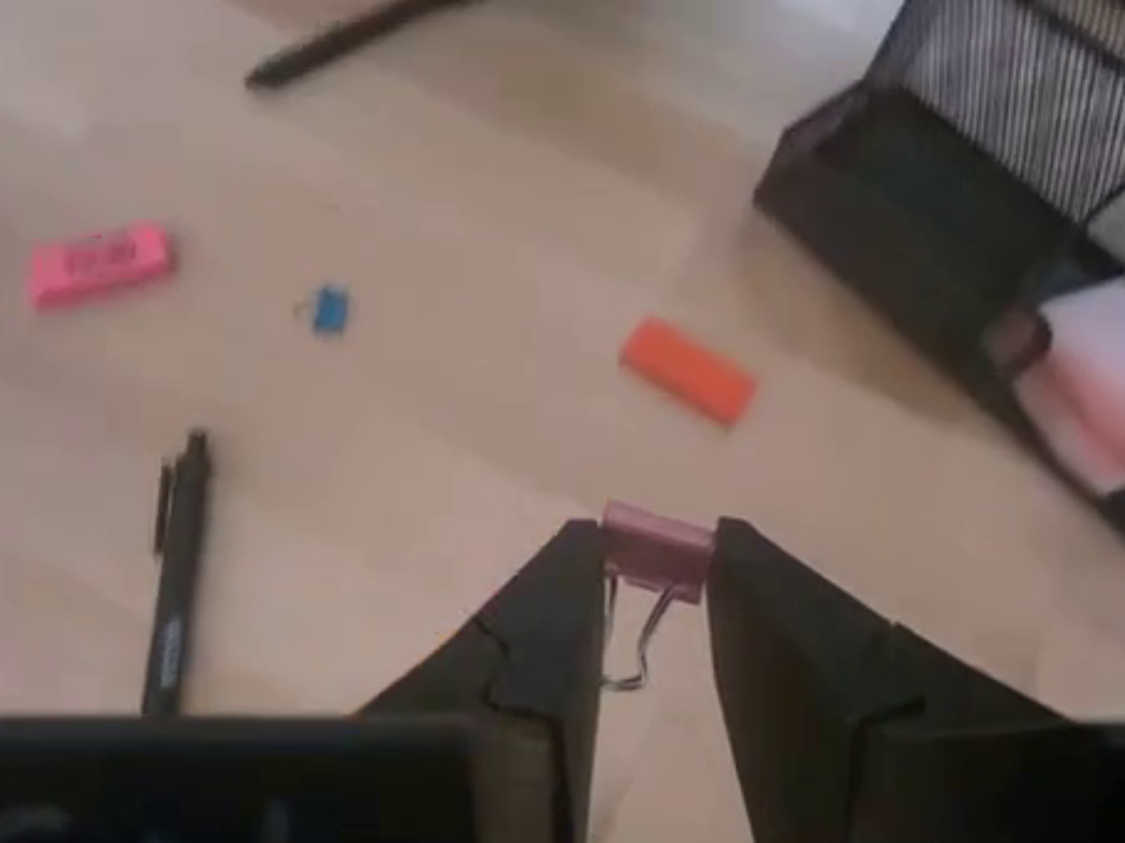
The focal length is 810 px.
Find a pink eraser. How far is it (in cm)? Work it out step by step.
Location: (100, 261)
Endpoints: (26, 283), (173, 248)
Span in the image = √((173 − 26)² + (283 − 248)²) = 151 px
True span ≈ 5.2 cm
Distance from the camera = focal length × true span ÷ span in the image = 810 × 5.2 ÷ 151 = 27.9 cm
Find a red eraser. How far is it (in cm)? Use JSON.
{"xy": [687, 368], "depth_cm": 30.3}
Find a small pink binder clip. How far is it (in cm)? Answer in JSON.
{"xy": [655, 551], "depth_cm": 10.4}
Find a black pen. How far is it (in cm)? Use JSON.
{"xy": [172, 596], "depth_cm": 24.7}
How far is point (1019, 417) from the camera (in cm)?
30.8
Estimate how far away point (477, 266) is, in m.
0.31
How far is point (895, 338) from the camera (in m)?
0.32
